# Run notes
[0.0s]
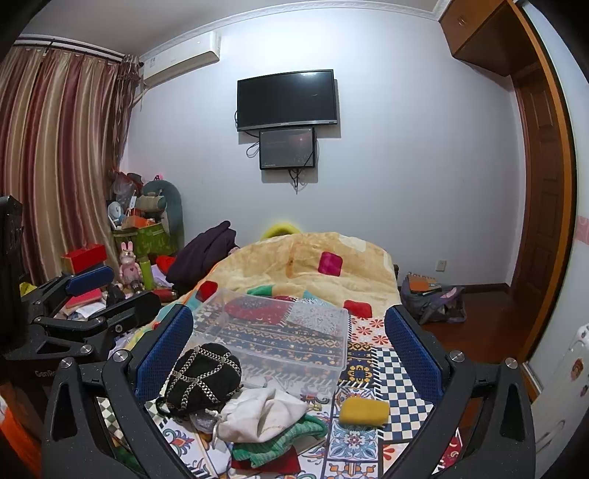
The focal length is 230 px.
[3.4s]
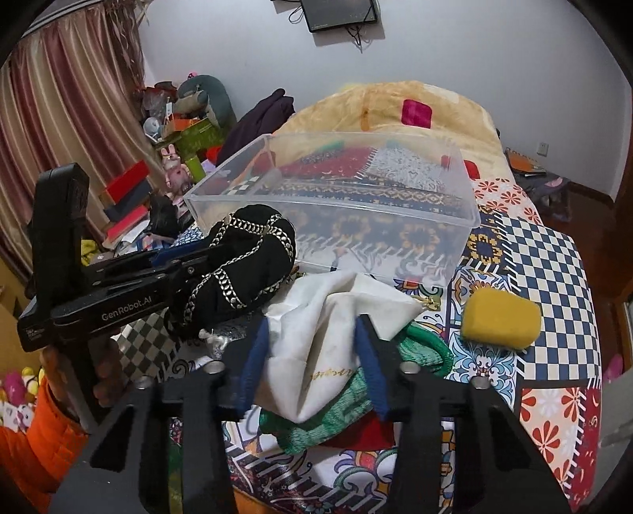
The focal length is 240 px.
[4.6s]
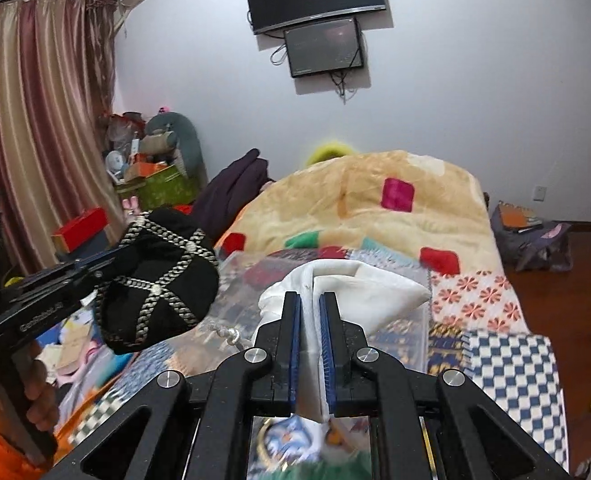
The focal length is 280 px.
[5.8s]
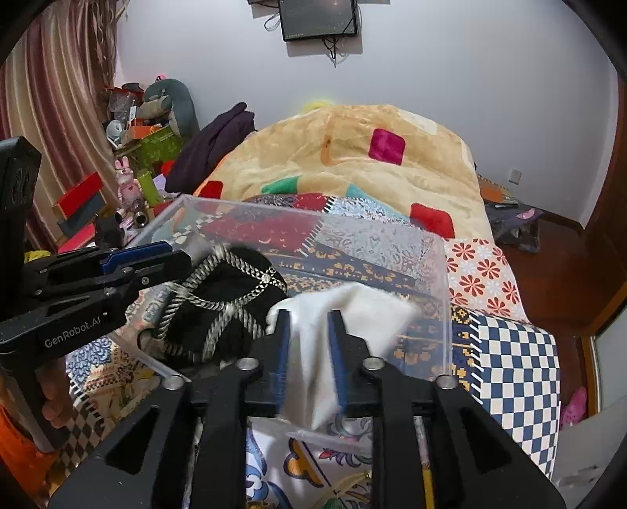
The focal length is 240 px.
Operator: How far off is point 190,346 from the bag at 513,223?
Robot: 1.337 meters
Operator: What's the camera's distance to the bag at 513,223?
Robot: 0.860 meters
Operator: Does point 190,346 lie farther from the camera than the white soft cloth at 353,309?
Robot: Yes
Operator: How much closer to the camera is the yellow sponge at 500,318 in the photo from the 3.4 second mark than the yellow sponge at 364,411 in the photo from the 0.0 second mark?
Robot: 0.096 meters
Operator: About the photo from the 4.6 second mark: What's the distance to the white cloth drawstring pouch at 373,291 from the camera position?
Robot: 0.133 meters
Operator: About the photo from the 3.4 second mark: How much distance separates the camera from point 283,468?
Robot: 0.111 meters
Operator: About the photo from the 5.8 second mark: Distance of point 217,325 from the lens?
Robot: 0.167 meters
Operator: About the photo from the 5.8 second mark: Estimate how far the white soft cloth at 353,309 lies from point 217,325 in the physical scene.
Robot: 0.100 meters
